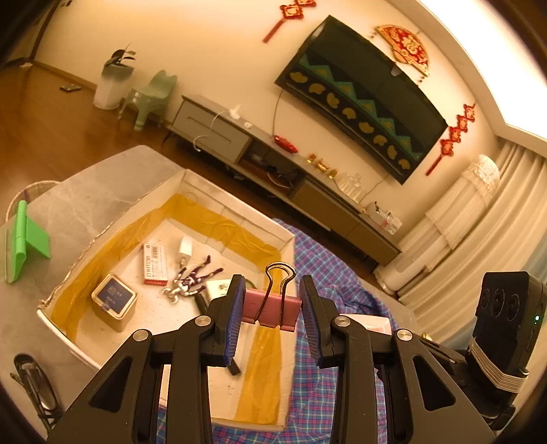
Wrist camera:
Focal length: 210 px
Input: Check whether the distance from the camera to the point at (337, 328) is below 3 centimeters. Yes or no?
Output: no
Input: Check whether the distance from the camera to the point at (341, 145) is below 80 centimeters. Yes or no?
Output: no
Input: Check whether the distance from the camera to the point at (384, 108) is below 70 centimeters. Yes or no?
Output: no
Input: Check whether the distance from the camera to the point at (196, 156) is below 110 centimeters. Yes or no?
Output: no
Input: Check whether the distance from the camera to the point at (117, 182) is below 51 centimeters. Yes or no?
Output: yes
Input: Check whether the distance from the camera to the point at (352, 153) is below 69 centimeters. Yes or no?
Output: no
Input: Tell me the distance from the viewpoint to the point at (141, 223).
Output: 25 centimeters
